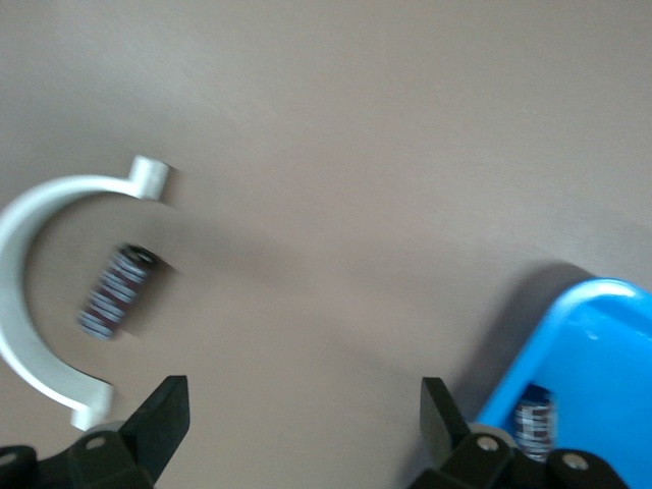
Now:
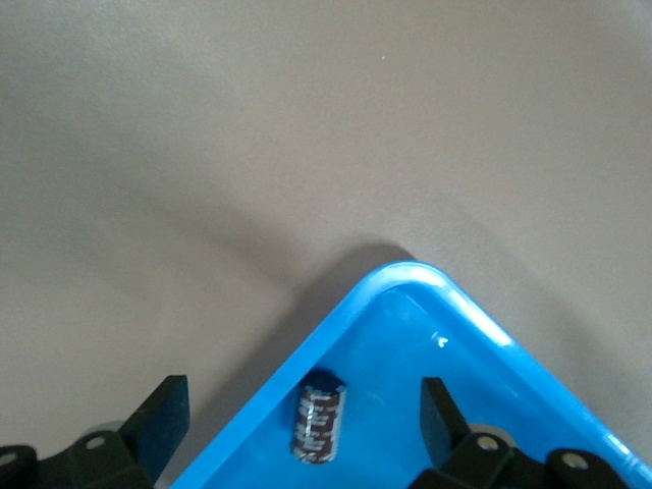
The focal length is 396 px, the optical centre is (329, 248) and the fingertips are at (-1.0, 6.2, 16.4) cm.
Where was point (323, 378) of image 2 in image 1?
[532, 390]
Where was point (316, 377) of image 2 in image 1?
[526, 390]
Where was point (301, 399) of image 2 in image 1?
[518, 411]
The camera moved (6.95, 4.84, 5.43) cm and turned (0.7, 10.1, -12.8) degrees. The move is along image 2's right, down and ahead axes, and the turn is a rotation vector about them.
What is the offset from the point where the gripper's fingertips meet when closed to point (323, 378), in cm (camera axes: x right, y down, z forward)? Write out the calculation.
Match in image 1: (532, 390)
Lens distortion: small
With the camera's turn undone = (532, 390) rotated by (-0.7, -10.1, 12.8) degrees = (418, 418)
Shift in x = 418 - 323 = 95 px
Pixels from centre = 418 - 329 = 89 px
Depth = (focal length * move right - pixels from centre * move ahead) / shift = (396 * 6.95 - 89 * 5.43) / 95 = (2752.2 - 483.27) / 95 = 2268.93 / 95 = 23.9 cm
Right of the camera = (x - centre x) * depth / focal length = (323 - 329) * 23.9 / 396 = -0.4 cm
Down from the camera = (y - centre y) * depth / focal length = (378 - 248) * 23.9 / 396 = 7.8 cm
From the fingertips = (right, down, depth) - fingertips = (-0.4, 7.8, 23.9) - (-1.0, 6.2, 16.4) = (0.6, 1.6, 7.5) cm
If I closed now, would that point be between the fingertips? no
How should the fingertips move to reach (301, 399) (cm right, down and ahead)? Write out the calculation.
Match in image 1: (518, 411)
Lens distortion: small
With the camera's turn undone = (518, 411) rotated by (-0.7, -10.1, 12.8) degrees = (401, 436)
Shift in x = 401 - 301 = 100 px
Pixels from centre = 401 - 329 = 72 px
Depth = (focal length * move right - pixels from centre * move ahead) / shift = (396 * 6.95 - 72 * 5.43) / 100 = (2752.2 - 390.96) / 100 = 2361.24 / 100 = 23.6 cm
Right of the camera = (x - centre x) * depth / focal length = (301 - 329) * 23.6 / 396 = -1.7 cm
Down from the camera = (y - centre y) * depth / focal length = (399 - 248) * 23.6 / 396 = 9.0 cm
From the fingertips = (right, down, depth) - fingertips = (-1.7, 9.0, 23.6) - (-1.0, 6.2, 16.4) = (-0.7, 2.8, 7.2) cm
If I closed now, would that point be between the fingertips? no
